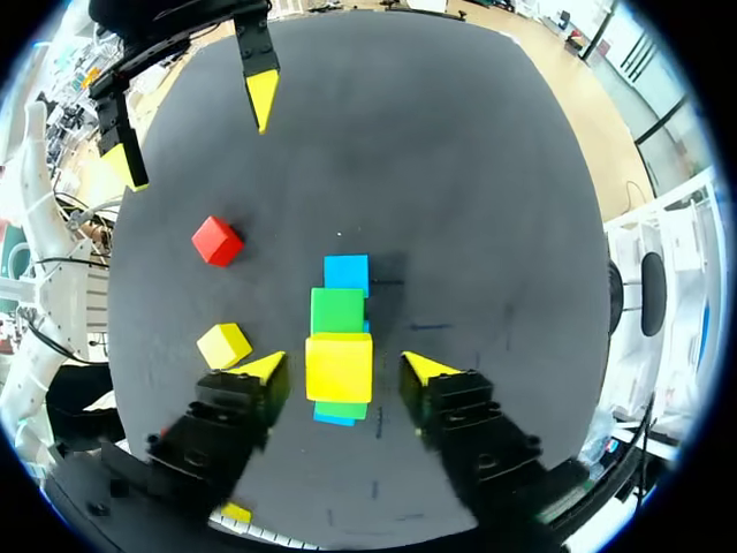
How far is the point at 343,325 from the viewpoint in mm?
134

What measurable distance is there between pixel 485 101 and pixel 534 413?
359 mm

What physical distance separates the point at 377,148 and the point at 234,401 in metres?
0.225

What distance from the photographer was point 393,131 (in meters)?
0.213

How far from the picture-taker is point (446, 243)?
19.6cm

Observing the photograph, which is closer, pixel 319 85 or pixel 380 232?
pixel 380 232

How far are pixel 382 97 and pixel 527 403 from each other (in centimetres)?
35.9

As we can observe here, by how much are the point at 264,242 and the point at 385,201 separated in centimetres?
11.2

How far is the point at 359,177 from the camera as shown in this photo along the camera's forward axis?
0.683 feet

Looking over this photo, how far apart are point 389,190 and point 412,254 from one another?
60 millimetres

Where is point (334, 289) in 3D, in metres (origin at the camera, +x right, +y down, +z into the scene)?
(-0.010, 0.012, 0.137)

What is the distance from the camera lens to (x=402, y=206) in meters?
0.202

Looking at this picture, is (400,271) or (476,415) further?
(400,271)

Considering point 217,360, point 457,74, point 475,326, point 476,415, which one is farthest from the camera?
point 457,74

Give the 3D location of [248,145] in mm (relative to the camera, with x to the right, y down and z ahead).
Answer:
(-114, -133, 222)

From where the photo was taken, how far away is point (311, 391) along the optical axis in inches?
4.05

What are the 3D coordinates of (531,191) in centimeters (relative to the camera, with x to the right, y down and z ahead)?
(18.7, -8.1, 19.6)

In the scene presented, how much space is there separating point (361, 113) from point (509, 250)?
0.201m

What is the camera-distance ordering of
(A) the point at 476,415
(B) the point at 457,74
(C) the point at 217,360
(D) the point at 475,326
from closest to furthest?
(A) the point at 476,415, (C) the point at 217,360, (D) the point at 475,326, (B) the point at 457,74

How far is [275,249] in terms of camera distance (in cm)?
20.4

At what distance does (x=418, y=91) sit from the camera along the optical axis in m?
0.220

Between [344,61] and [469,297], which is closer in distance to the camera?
[469,297]

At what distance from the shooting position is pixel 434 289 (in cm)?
19.1
